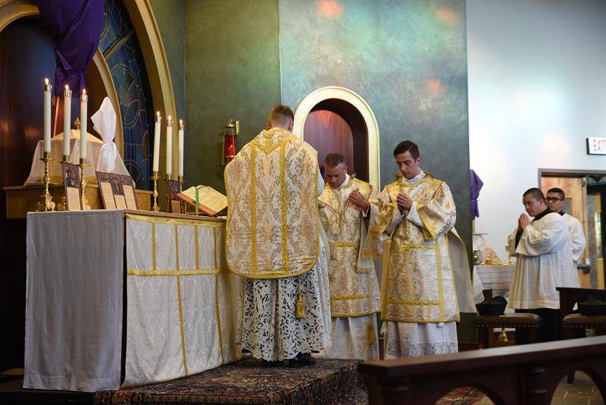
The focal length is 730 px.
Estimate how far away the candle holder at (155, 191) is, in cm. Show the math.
Edges: (155, 171), (155, 211)
Actual size ~ 27.8 cm
Apparent size = 211 - 171 = 40 px
Depth = focal length * actual size / apparent size = 730 * 27.8 / 40 = 507.4 cm
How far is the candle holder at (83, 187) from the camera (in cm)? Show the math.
Edges: (81, 157), (85, 209)
Actual size ~ 31.6 cm
Apparent size = sqrt((85 - 81)**2 + (209 - 157)**2) = 52 px
Depth = focal length * actual size / apparent size = 730 * 31.6 / 52 = 443.6 cm
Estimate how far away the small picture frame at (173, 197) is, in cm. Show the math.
Edges: (173, 179), (175, 212)
Actual size ~ 24.8 cm
Apparent size = sqrt((175 - 173)**2 + (212 - 179)**2) = 33 px
Depth = focal length * actual size / apparent size = 730 * 24.8 / 33 = 548.6 cm
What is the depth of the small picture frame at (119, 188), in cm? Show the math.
Edges: (96, 172), (137, 207)
Actual size ~ 36.1 cm
Apparent size = sqrt((137 - 96)**2 + (207 - 172)**2) = 54 px
Depth = focal length * actual size / apparent size = 730 * 36.1 / 54 = 488.0 cm
